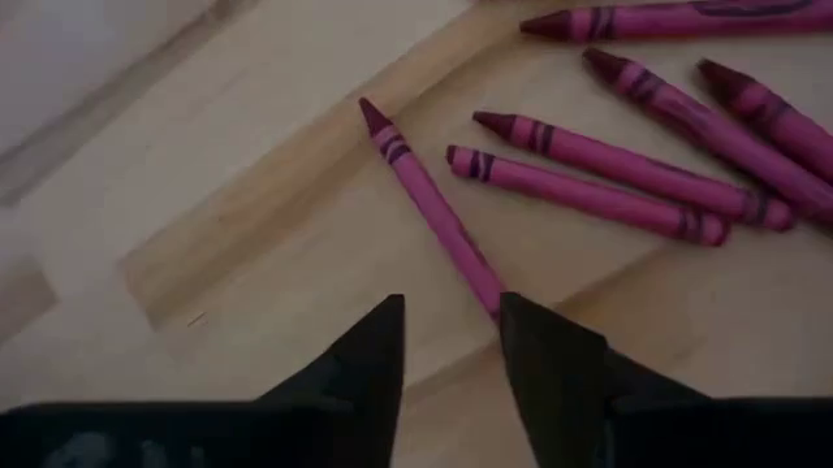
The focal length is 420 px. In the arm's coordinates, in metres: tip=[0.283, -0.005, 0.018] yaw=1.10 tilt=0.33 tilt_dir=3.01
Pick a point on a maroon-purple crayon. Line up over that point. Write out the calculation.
Maroon-purple crayon: pixel (716, 134)
Going straight down, the gripper lands at: (460, 293)
Offset right in the image: about 0.070 m
Offset up in the image: about 0.047 m
Image right, in the arm's axes = (cos(yaw), sin(yaw)) = (cos(1.10), sin(1.10)) = (0.454, 0.891)
Image up, in the arm's axes = (-sin(yaw), cos(yaw)) = (-0.891, 0.454)
Move = offset right * image right + offset up * image up = 0.070 * (0.454, 0.891) + 0.047 * (-0.891, 0.454) = (-0.010, 0.084) m
New position = tip + move = (0.283, -0.005) + (-0.010, 0.084) = (0.273, 0.079) m
Length of the move = sqrt((-0.010)^2 + 0.084^2) = 0.085 m
Lined up already (within 0.02 m)? 0.085 >= 0.02, so no
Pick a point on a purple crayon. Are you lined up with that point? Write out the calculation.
Purple crayon: pixel (674, 221)
Going straight down, the gripper lands at: (460, 293)
Offset right in the image: about 0.060 m
Offset up in the image: about 0.023 m
Image right, in the arm's axes = (cos(yaw), sin(yaw)) = (cos(1.10), sin(1.10)) = (0.454, 0.891)
Image up, in the arm's axes = (-sin(yaw), cos(yaw)) = (-0.891, 0.454)
Move = offset right * image right + offset up * image up = 0.060 * (0.454, 0.891) + 0.023 * (-0.891, 0.454) = (0.007, 0.064) m
New position = tip + move = (0.283, -0.005) + (0.007, 0.064) = (0.290, 0.059) m
Length of the move = sqrt(0.007^2 + 0.064^2) = 0.064 m
Lined up (within 0.02 m)? 0.064 >= 0.02, so no
